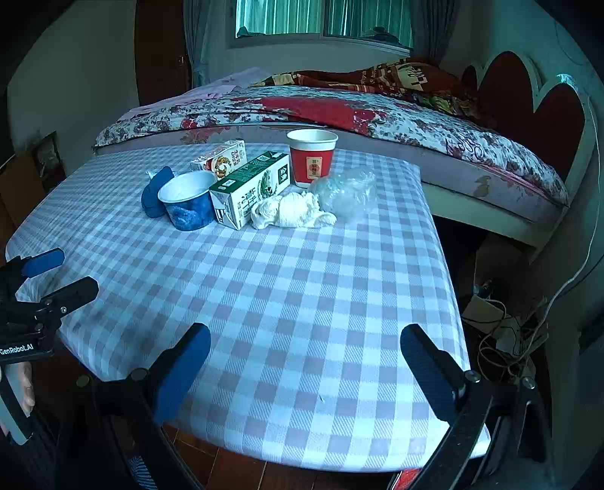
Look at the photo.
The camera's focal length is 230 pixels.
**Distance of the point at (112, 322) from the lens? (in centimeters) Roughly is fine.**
17 cm.

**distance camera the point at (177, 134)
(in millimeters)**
563 mm.

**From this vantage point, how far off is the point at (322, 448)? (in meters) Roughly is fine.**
0.12 m.

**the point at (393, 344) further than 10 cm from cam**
Yep.

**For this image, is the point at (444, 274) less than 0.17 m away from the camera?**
Nope.

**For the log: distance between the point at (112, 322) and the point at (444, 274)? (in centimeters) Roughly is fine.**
37 cm.

